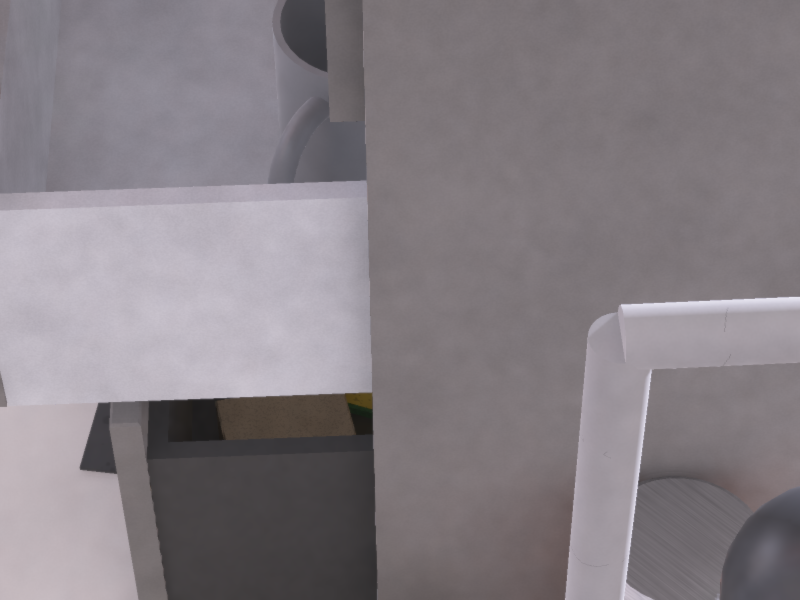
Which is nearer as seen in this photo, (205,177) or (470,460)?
(470,460)

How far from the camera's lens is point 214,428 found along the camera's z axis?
3.337 ft

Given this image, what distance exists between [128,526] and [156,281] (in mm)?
147

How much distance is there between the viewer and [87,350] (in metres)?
0.826

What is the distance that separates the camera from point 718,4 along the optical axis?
68.9cm

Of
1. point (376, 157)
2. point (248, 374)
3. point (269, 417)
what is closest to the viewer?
point (376, 157)

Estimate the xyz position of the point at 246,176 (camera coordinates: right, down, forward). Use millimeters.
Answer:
(-63, -50, 922)

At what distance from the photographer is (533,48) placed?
2.296 ft

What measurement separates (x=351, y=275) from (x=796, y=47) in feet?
0.606

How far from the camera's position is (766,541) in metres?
0.649

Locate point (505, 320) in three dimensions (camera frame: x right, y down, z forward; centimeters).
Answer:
(3.7, 0.7, 79.7)

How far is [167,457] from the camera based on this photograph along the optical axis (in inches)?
34.54

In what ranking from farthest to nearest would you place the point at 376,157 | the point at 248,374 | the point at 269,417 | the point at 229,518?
the point at 269,417 → the point at 229,518 → the point at 248,374 → the point at 376,157

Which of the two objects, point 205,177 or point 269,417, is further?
point 269,417

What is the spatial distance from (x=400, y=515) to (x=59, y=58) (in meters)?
0.253

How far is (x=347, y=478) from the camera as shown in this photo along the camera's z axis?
892 millimetres

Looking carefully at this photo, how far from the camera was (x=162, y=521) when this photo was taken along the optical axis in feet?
2.979

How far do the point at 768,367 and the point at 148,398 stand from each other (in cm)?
23.1

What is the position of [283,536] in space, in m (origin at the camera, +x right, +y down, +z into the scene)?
(-0.047, 0.096, 0.919)

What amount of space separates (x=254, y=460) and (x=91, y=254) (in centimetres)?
13.2

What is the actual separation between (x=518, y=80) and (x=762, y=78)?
0.254ft

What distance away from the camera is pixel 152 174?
92.3 centimetres
